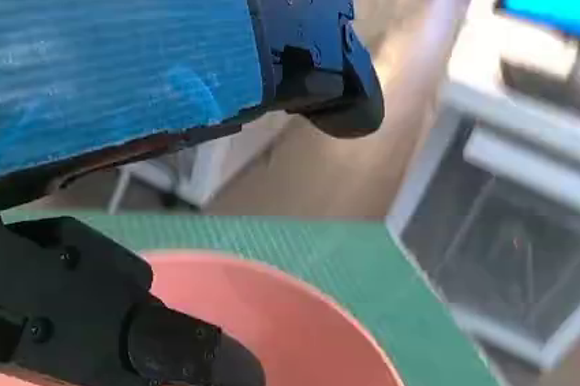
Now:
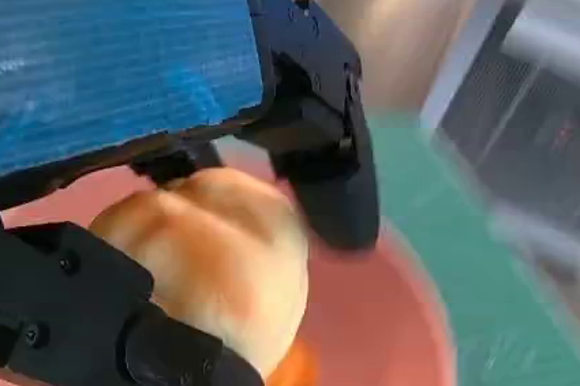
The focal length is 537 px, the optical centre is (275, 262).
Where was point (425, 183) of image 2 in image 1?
[392, 285]
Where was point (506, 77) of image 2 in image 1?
[461, 195]
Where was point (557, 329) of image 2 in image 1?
out of view
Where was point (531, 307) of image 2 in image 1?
out of view
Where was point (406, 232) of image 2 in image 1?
[376, 329]
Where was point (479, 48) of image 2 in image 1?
[438, 165]
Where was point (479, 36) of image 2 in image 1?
[437, 155]
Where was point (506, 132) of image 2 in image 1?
[465, 240]
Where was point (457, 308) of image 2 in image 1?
out of view
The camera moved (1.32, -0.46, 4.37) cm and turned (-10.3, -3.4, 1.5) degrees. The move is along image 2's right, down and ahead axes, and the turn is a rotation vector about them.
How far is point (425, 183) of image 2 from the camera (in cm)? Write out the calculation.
Same point in image 1: (392, 285)
Lens distortion: small
Corrected for the turn = (392, 285) rotated by (10.3, 3.4, -1.5) degrees = (426, 184)
Shift in x = 426 − 425 = 1 px, too small to triangulate
Depth by eye ≈ 45.8 cm
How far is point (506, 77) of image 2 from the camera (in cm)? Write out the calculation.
Same point in image 1: (461, 195)
Lens distortion: small
Corrected for the turn = (461, 195) rotated by (10.3, 3.4, -1.5) degrees = (503, 85)
Shift in y = 85 − 77 = 8 px, too small to triangulate
Depth by eye ≈ 101.3 cm
